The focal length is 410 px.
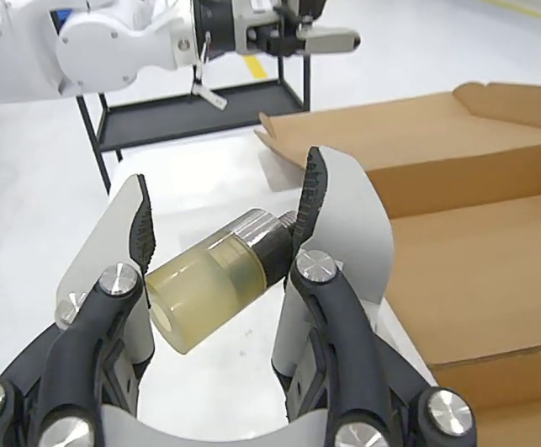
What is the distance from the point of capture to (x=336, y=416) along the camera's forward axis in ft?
0.22

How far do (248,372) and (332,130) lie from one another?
1.182 feet

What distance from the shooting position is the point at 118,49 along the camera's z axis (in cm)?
35.9

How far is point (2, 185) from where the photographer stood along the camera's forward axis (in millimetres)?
1837

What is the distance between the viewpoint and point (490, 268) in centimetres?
41.4

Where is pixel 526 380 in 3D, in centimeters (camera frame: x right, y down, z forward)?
(17.5, 11.0, 30.3)

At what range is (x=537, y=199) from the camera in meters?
0.48

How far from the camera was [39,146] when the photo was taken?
6.846 ft

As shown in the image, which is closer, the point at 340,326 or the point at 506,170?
the point at 340,326

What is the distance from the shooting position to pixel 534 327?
364 mm

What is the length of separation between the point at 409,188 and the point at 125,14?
1.144 ft

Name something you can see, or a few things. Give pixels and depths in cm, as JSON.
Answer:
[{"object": "short cylinder", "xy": [212, 288], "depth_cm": 11.2}]

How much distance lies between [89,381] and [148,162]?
0.58 meters

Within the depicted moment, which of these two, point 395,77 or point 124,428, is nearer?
point 124,428

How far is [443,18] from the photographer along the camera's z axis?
10.231ft

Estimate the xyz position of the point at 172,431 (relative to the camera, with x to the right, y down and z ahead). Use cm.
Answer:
(-7.7, 15.8, 31.4)

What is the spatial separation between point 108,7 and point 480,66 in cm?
255.9

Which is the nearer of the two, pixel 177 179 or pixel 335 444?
pixel 335 444
